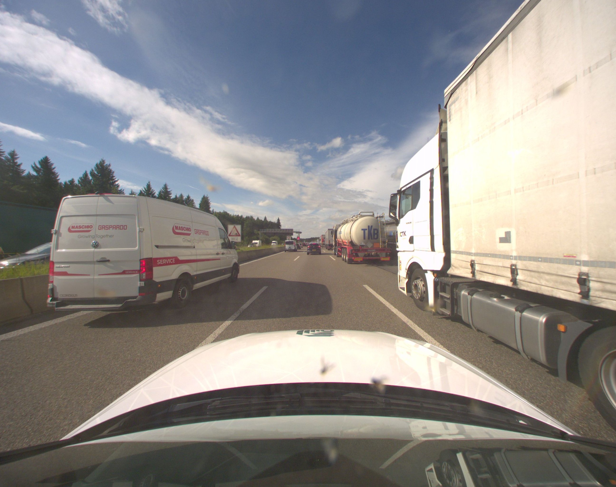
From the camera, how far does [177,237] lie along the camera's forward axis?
18.1 feet

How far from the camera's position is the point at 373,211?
15.5 meters

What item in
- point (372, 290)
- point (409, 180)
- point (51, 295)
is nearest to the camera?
point (51, 295)

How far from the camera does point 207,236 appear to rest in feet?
23.0

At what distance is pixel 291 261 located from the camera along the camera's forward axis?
1883cm

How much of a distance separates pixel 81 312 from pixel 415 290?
253 inches

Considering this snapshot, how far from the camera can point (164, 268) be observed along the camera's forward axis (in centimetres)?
487

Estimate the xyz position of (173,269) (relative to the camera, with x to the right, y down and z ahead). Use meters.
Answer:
(-3.10, 0.59, 5.15)

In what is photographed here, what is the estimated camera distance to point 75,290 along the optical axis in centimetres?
380

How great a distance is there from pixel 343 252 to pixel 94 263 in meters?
16.7

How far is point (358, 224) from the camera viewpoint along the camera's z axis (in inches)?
581

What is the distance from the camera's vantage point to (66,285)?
3780mm

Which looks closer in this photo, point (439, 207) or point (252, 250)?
point (439, 207)

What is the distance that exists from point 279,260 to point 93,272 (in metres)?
16.4

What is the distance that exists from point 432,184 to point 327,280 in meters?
5.88

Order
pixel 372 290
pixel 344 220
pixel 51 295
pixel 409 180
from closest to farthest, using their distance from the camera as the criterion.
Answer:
pixel 51 295 < pixel 409 180 < pixel 372 290 < pixel 344 220

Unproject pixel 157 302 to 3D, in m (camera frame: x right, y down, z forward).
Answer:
(-3.10, 1.19, 4.61)

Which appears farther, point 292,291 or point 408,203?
point 292,291

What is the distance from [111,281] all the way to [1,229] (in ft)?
57.7

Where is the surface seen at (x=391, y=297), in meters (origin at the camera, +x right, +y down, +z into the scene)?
(2.15, 1.50, 6.28)

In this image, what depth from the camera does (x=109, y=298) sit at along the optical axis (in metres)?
3.83

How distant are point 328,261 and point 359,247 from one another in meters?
3.92
